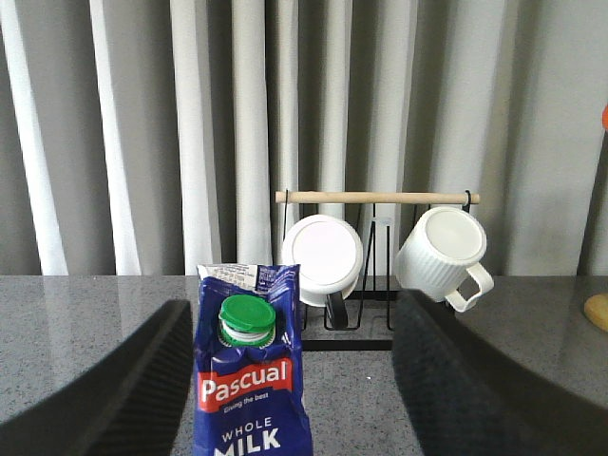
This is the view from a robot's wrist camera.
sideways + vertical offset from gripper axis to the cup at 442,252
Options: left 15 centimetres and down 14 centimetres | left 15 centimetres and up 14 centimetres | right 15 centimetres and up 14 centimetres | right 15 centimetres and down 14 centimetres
right 15 centimetres and down 14 centimetres
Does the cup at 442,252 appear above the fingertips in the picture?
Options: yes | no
yes
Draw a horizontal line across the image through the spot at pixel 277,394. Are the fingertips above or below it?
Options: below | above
above
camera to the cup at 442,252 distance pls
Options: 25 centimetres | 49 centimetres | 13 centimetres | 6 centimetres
49 centimetres
